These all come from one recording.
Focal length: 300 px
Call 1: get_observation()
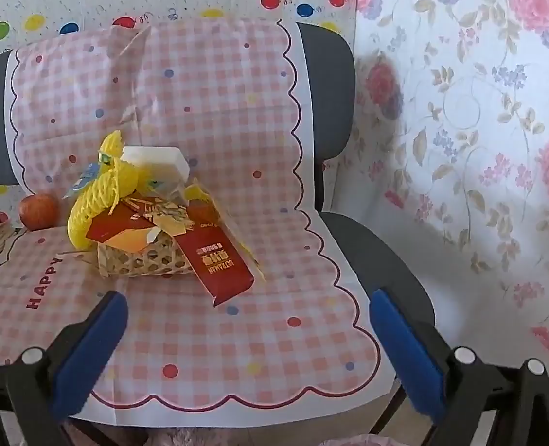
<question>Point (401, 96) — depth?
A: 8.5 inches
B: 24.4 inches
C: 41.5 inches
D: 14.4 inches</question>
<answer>B: 24.4 inches</answer>
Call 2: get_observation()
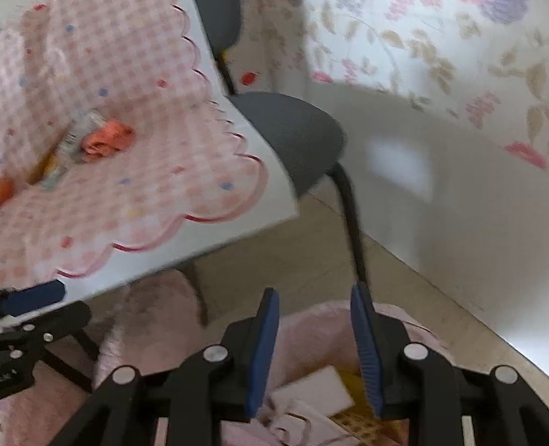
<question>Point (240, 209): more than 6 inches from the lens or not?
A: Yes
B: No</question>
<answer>A: Yes</answer>
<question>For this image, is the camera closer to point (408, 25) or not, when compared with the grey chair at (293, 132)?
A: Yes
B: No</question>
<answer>B: No</answer>
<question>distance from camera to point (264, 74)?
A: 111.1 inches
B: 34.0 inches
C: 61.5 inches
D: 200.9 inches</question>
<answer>B: 34.0 inches</answer>
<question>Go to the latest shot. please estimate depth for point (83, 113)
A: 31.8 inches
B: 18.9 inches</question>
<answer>B: 18.9 inches</answer>
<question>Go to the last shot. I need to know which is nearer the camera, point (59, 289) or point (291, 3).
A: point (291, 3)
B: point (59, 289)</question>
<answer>B: point (59, 289)</answer>
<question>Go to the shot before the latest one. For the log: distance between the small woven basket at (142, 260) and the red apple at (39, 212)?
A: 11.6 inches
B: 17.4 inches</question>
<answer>A: 11.6 inches</answer>
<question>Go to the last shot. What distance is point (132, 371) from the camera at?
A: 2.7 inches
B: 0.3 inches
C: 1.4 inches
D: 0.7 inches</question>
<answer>A: 2.7 inches</answer>
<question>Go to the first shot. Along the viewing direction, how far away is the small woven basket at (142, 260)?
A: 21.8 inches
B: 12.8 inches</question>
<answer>B: 12.8 inches</answer>
